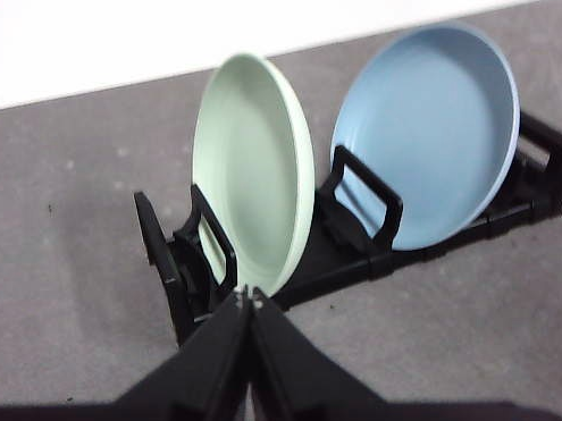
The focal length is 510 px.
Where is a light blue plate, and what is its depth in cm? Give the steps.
Pixel: (429, 115)
Endpoints: (386, 48), (483, 209)
Size in the image = sqrt((483 - 386)^2 + (209 - 48)^2) = 188 px
True size: about 17.9 cm
Distance from the camera = focal length * true size / size in the image = 510 * 17.9 / 188 = 48.6 cm
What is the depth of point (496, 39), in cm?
85.0
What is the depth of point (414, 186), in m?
0.49
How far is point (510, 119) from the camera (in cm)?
43.6
